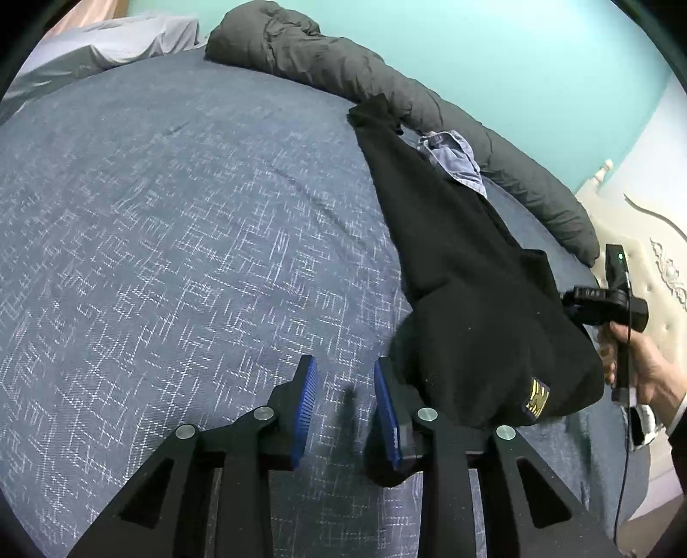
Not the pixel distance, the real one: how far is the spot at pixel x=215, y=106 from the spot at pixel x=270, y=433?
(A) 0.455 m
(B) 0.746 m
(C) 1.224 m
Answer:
A
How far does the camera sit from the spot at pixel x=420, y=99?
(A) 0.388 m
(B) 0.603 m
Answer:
B
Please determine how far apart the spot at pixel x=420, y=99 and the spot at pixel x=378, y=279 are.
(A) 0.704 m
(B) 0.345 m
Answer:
A
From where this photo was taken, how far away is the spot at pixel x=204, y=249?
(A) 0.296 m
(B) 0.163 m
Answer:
B
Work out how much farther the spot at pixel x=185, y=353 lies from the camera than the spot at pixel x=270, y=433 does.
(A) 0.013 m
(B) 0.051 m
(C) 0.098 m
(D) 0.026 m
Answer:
B
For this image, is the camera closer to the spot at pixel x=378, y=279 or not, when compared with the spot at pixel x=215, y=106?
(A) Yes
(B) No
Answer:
A
